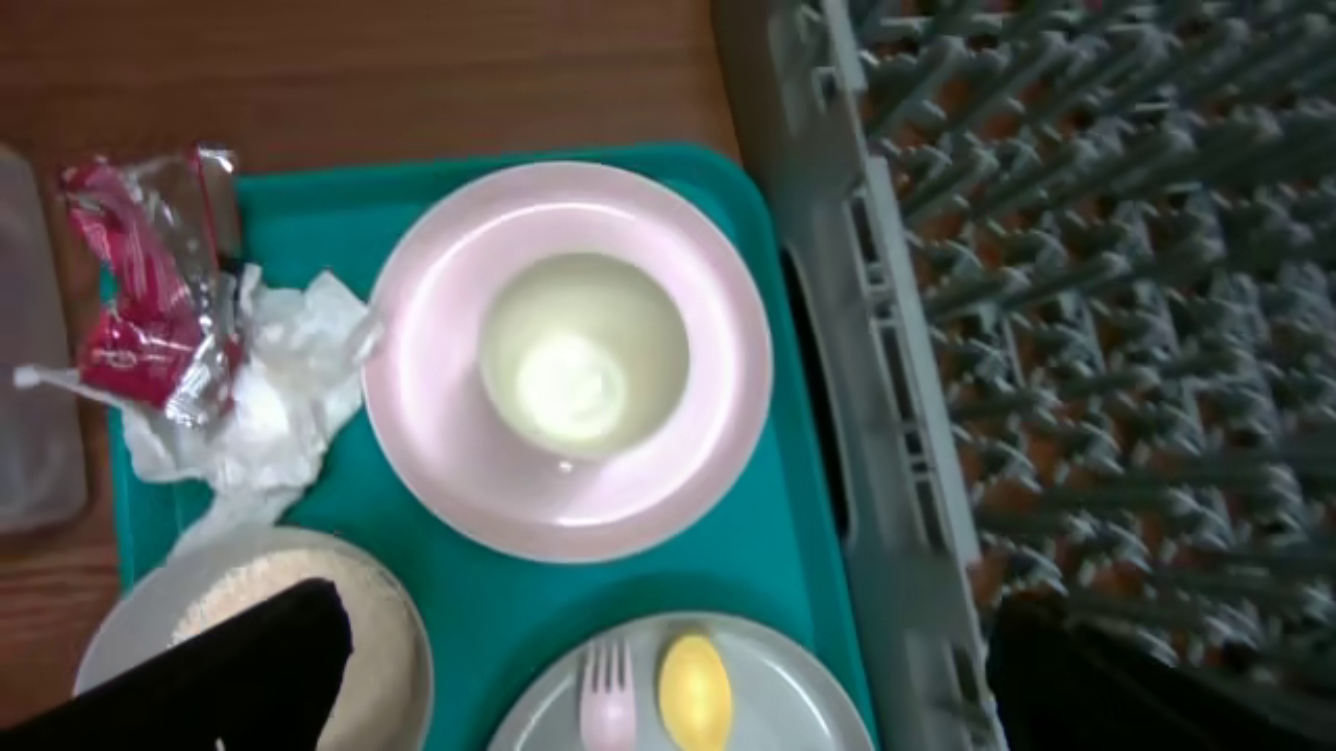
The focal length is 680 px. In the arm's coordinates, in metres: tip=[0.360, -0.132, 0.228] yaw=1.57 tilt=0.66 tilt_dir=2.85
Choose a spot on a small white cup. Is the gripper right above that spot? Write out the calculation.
Small white cup: pixel (581, 353)
Spot straight below the gripper: (561, 532)
Error right in the image ≈ 0.007 m
Error up in the image ≈ 0.084 m
Image right, in the arm's axes = (cos(yaw), sin(yaw)) = (cos(1.57), sin(1.57)) = (0.001, 1.000)
Image up, in the arm's axes = (-sin(yaw), cos(yaw)) = (-1.000, 0.001)
Move = error right · image right + error up · image up = 0.007 · (0.001, 1.000) + 0.084 · (-1.000, 0.001) = (-0.084, 0.007) m
New position = tip + move = (0.360, -0.132) + (-0.084, 0.007) = (0.276, -0.125) m
Distance to move = √((-0.084)² + 0.007²) = 0.084 m
Lined up (within 0.02 m)? 0.084 ≥ 0.02, so no
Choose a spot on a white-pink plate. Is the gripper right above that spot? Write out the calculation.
White-pink plate: pixel (708, 418)
Spot straight below the gripper: (561, 532)
Error right in the image ≈ 0.070 m
Error up in the image ≈ 0.055 m
Image right, in the arm's axes = (cos(yaw), sin(yaw)) = (cos(1.57), sin(1.57)) = (0.001, 1.000)
Image up, in the arm's axes = (-sin(yaw), cos(yaw)) = (-1.000, 0.001)
Move = error right · image right + error up · image up = 0.070 · (0.001, 1.000) + 0.055 · (-1.000, 0.001) = (-0.055, 0.070) m
New position = tip + move = (0.360, -0.132) + (-0.055, 0.070) = (0.305, -0.062) m
Distance to move = √((-0.055)² + 0.070²) = 0.089 m
Lined up (within 0.02 m)? 0.089 ≥ 0.02, so no
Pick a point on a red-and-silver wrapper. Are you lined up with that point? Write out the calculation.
Red-and-silver wrapper: pixel (149, 280)
Spot straight below the gripper: (561, 532)
Error right in the image ≈ -0.161 m
Error up in the image ≈ 0.095 m
Image right, in the arm's axes = (cos(yaw), sin(yaw)) = (cos(1.57), sin(1.57)) = (0.001, 1.000)
Image up, in the arm's axes = (-sin(yaw), cos(yaw)) = (-1.000, 0.001)
Move = error right · image right + error up · image up = -0.161 · (0.001, 1.000) + 0.095 · (-1.000, 0.001) = (-0.095, -0.161) m
New position = tip + move = (0.360, -0.132) + (-0.095, -0.161) = (0.265, -0.293) m
Distance to move = √((-0.095)² + (-0.161)²) = 0.187 m
Lined up (within 0.02 m)? 0.187 ≥ 0.02, so no
